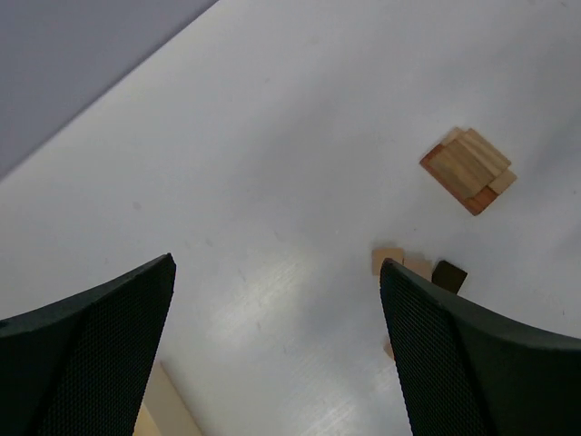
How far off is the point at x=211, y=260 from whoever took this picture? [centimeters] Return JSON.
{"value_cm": 43.6}
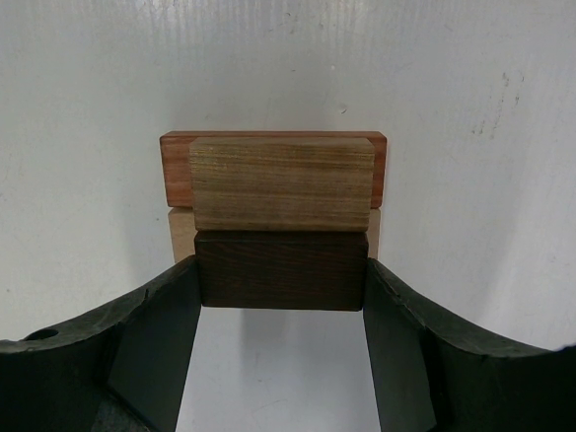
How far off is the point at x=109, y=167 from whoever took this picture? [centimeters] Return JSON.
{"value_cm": 17.2}
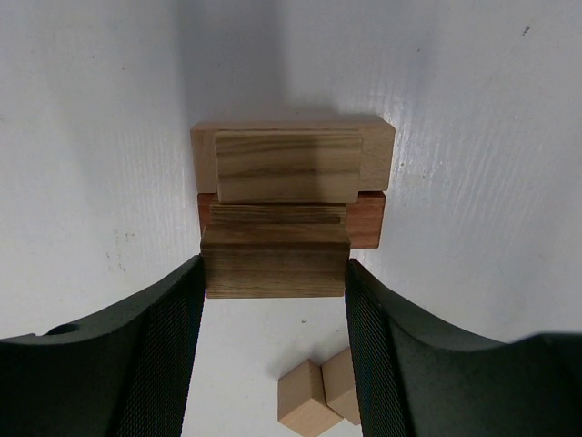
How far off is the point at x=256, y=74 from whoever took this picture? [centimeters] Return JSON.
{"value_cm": 15.2}
